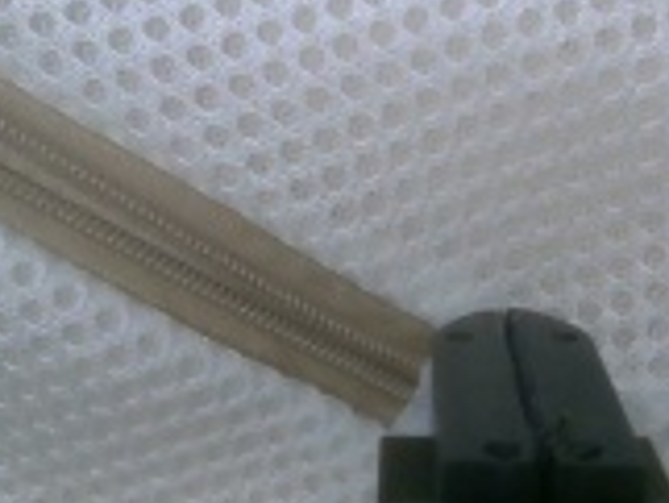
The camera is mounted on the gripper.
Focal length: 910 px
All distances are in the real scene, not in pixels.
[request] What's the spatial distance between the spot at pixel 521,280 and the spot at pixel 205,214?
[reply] 1.7 inches
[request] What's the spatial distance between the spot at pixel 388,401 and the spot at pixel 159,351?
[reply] 1.5 inches
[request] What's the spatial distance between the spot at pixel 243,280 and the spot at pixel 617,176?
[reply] 2.0 inches
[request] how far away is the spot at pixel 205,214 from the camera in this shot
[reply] 4.8 inches
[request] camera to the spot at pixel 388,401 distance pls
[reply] 4.0 inches
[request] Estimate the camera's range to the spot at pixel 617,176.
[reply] 4.4 inches
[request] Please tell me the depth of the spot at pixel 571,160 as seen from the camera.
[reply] 4.4 inches
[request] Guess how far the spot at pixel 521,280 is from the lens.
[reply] 4.2 inches
